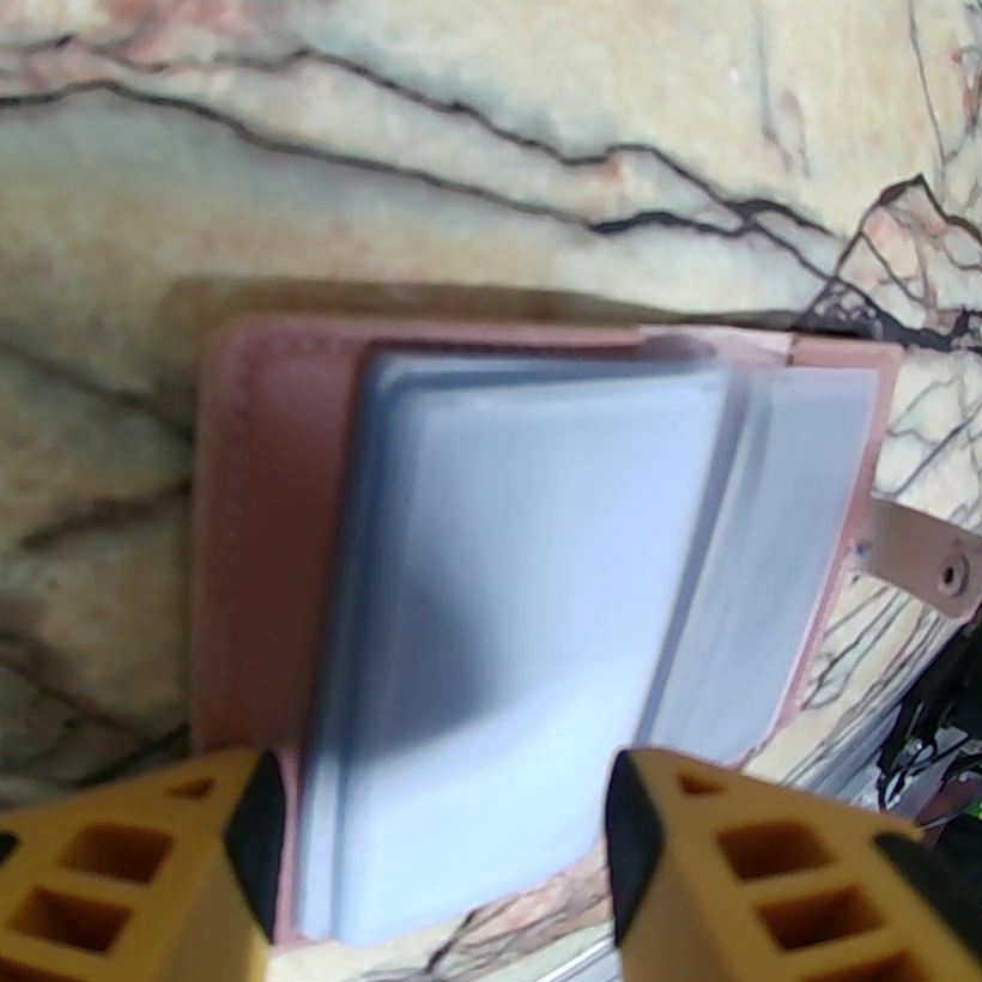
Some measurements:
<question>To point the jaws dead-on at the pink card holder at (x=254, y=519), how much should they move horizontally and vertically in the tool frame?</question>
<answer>14mm left, then 34mm up.</answer>
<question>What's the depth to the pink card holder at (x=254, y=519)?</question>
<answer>81mm.</answer>
